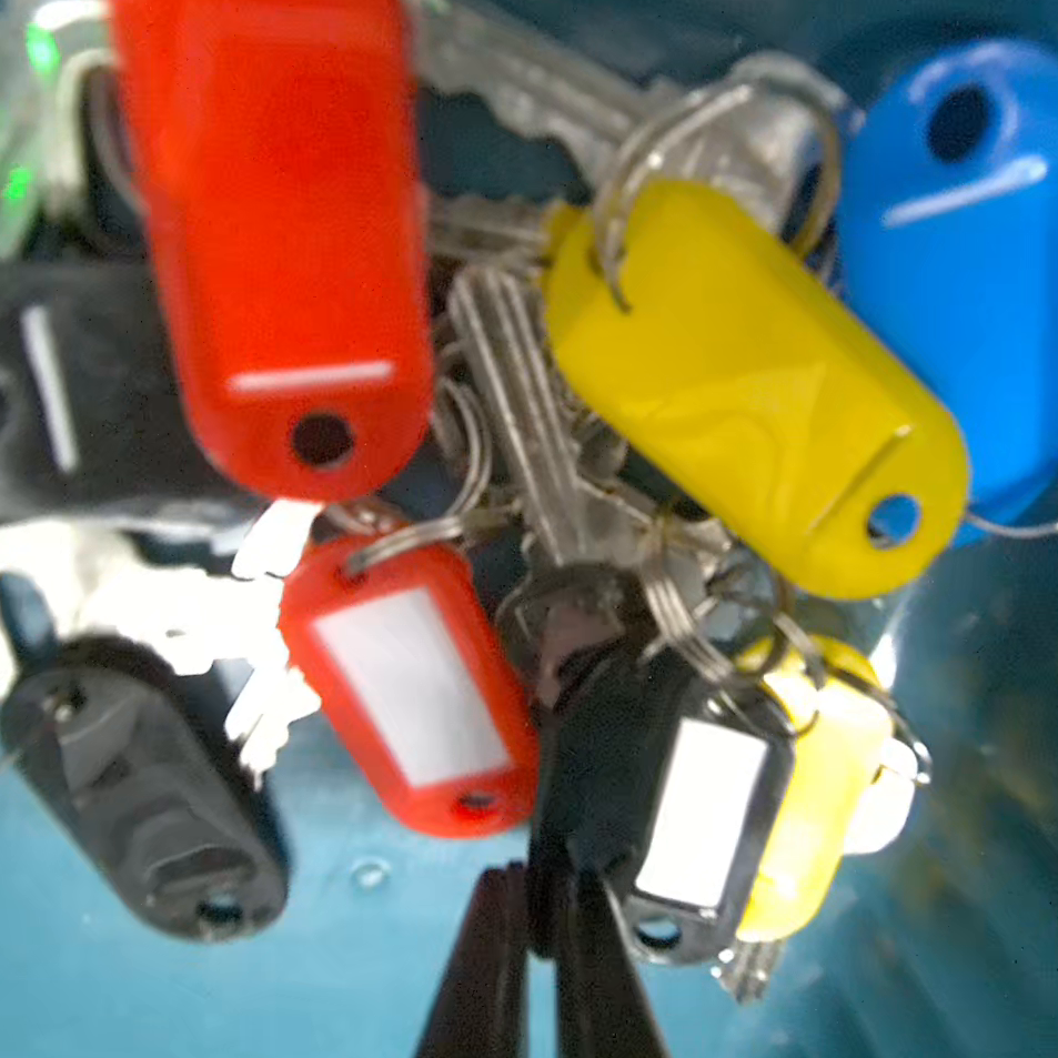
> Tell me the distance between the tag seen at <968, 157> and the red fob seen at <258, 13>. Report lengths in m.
The tag seen at <968, 157> and the red fob seen at <258, 13> sit about 0.065 meters from each other.
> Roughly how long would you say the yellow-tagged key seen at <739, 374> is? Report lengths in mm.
End to end, the yellow-tagged key seen at <739, 374> spans about 51 millimeters.
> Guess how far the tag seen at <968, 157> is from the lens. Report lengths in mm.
The tag seen at <968, 157> sits 70 millimeters from the camera.
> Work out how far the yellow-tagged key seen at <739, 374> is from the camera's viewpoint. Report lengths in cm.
The camera is separated from the yellow-tagged key seen at <739, 374> by 7.6 centimeters.
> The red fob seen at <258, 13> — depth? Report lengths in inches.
The camera sees the red fob seen at <258, 13> at a depth of 2.4 inches.
